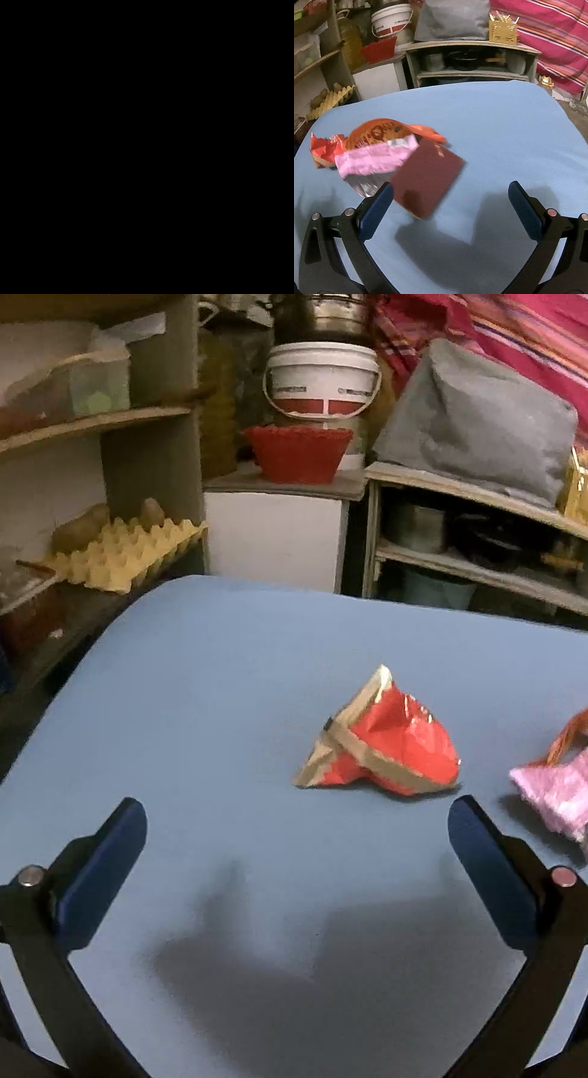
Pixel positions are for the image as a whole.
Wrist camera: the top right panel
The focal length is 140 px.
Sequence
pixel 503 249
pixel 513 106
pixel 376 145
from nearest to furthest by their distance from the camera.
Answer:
pixel 503 249 < pixel 376 145 < pixel 513 106

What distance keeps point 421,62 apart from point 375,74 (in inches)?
11.86

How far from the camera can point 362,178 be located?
131mm

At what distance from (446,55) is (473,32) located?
9.12 inches

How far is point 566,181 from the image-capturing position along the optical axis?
123mm

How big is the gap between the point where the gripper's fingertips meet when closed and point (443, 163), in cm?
3.0

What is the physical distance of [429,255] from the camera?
10.5cm

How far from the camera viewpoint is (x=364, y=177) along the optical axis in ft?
0.43

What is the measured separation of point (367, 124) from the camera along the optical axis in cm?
15.7

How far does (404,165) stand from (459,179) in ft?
0.21

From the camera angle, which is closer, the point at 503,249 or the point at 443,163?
the point at 503,249

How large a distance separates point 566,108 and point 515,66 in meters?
0.90

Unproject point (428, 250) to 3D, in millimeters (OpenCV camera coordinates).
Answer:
(-14, 101, 109)

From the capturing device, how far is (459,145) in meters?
0.19

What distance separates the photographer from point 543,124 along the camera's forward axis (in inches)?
7.59

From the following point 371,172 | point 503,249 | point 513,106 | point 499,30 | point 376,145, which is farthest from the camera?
point 499,30

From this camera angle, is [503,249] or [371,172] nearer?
[503,249]

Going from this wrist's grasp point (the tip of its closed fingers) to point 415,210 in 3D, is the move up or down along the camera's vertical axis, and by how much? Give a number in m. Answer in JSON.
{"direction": "down", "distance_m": 0.030}

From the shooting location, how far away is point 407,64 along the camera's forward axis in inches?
28.28

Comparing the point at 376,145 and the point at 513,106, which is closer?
the point at 376,145

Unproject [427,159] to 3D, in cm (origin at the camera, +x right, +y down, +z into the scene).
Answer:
(-1.5, 1.4, 15.4)

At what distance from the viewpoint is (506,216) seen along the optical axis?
0.394 feet

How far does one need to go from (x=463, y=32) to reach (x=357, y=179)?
0.83m

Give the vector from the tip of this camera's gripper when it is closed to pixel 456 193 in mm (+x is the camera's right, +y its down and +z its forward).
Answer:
(7, 17, 17)

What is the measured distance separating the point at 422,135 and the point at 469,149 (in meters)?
0.07

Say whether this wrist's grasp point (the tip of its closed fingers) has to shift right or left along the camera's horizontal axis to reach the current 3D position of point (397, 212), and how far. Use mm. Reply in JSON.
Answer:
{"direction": "left", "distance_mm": 58}

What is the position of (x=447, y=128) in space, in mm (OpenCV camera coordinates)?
(9, -29, 214)
